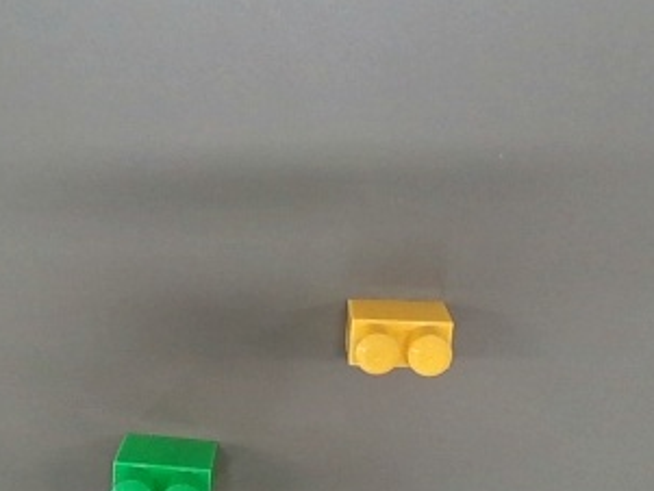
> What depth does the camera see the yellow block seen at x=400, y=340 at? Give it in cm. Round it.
52 centimetres
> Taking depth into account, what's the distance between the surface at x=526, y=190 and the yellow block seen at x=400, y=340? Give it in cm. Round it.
12 centimetres
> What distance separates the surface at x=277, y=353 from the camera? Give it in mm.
558 millimetres
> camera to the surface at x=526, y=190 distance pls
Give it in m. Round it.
0.53 metres
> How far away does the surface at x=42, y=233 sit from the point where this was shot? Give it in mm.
529 millimetres
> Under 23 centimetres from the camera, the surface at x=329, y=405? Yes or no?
no
